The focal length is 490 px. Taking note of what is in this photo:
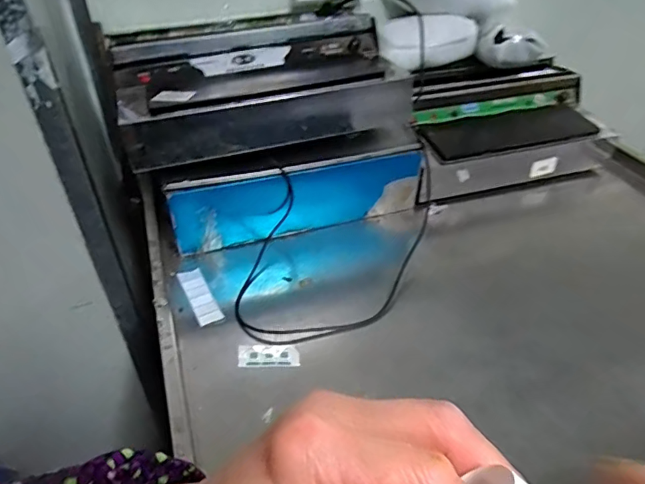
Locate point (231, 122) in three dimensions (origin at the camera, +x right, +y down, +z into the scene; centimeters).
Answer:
(-14.3, -18.8, 77.4)

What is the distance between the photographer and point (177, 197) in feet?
2.743

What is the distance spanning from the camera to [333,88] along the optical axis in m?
0.812

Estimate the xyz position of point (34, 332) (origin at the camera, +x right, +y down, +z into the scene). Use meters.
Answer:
(-0.554, 0.174, 0.939)

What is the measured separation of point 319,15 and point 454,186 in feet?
1.437

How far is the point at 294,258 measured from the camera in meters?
0.923

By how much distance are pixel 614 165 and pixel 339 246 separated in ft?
2.214

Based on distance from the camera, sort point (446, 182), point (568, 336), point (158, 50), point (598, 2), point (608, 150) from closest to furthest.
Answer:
point (568, 336) < point (158, 50) < point (446, 182) < point (608, 150) < point (598, 2)

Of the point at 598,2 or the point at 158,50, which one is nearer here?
the point at 158,50

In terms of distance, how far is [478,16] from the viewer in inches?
46.86

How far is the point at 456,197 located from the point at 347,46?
378 millimetres

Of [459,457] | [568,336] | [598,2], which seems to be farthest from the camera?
[598,2]

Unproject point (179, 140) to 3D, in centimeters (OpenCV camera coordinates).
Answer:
(-22.3, -15.7, 76.1)

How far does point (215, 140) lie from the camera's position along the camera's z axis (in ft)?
2.546

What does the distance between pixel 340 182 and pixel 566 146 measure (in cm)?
53.3

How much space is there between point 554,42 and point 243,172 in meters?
1.163

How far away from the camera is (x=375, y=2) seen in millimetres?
1114

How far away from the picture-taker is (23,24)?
0.695m

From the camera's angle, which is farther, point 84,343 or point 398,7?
point 398,7

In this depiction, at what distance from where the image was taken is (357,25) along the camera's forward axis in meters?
0.939

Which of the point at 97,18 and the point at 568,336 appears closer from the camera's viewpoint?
the point at 568,336

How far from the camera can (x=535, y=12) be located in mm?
1401

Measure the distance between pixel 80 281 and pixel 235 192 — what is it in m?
0.351
